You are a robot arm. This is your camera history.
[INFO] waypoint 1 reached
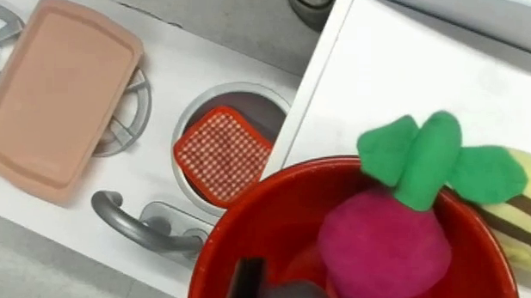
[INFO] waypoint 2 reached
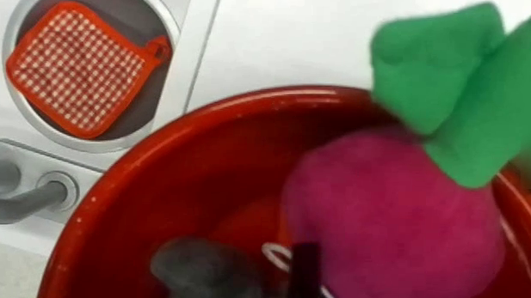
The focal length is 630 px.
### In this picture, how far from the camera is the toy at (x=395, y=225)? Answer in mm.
about 152 mm

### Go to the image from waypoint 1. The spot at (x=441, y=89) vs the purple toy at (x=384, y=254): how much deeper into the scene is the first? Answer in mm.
about 73 mm

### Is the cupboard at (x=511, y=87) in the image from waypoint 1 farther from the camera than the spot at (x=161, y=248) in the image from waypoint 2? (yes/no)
yes

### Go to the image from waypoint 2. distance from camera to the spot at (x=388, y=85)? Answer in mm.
about 145 mm

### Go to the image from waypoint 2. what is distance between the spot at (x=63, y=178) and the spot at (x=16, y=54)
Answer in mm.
about 122 mm

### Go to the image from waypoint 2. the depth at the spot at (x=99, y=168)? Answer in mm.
about 628 mm

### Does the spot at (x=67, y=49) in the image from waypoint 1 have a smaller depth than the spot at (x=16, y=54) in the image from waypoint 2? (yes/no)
no

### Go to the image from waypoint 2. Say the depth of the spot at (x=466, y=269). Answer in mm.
about 160 mm

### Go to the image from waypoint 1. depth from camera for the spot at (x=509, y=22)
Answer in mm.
about 329 mm

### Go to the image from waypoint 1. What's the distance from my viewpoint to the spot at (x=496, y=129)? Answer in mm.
about 347 mm

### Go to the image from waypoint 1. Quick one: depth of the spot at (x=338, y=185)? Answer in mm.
about 320 mm

